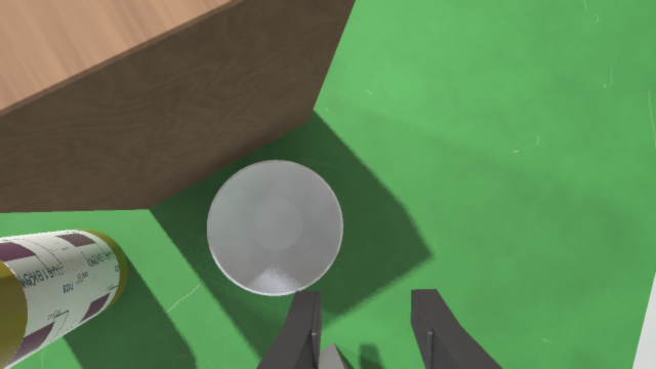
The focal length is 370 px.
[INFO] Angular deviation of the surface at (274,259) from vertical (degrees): 41
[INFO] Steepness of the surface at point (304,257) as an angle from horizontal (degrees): 55
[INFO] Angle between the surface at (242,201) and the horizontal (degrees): 53
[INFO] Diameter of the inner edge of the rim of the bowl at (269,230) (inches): 3
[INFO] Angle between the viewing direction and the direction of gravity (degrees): 9
